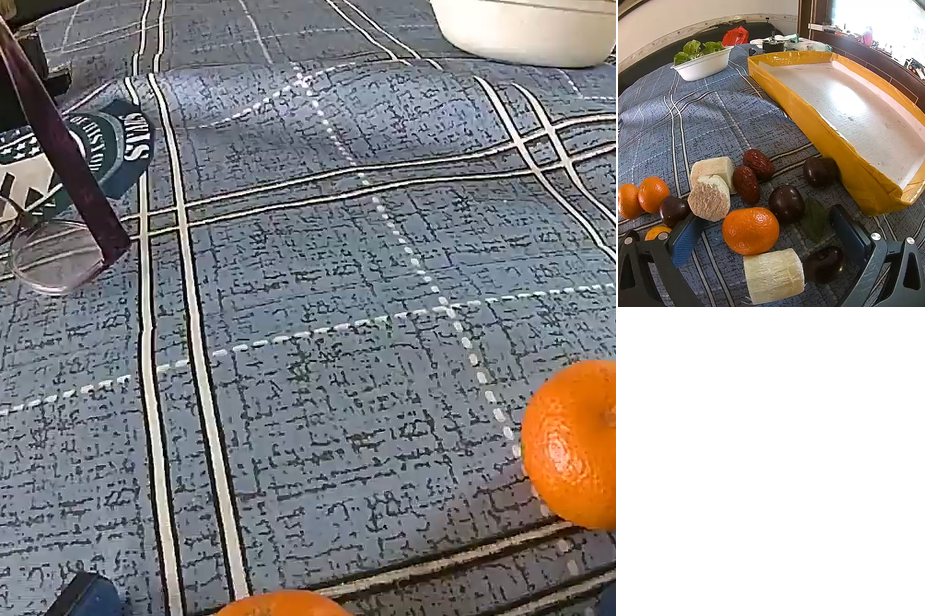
What's the depth to the blue checked cloth @ (365,273)? Round it. Answer in a sentence.
=> It's 18 centimetres away.
Roughly how much farther back than the point at (161,367) is the point at (517,226)? Round it. Tell me briefly.
=> About 4 centimetres.
In terms of distance from the camera, does the point at (98,412) exceed the point at (559,276)? Return a boolean.
=> false
Tell me if the point at (56,354) is beyond 7 centimetres from the camera. Return a boolean.
=> true
how far is the blue checked cloth @ (365,273) from the point at (161,367) in real life
Round it. Tell me briefly.
=> Just about 7 centimetres.
What's the camera depth reading for the point at (64,153)? Round it. Tell me briefly.
=> Maybe 15 centimetres.
Tell me how far into the scene the point at (481,313) sits, measured from the camera. Round it. Tell me briefly.
=> 16 centimetres or so.
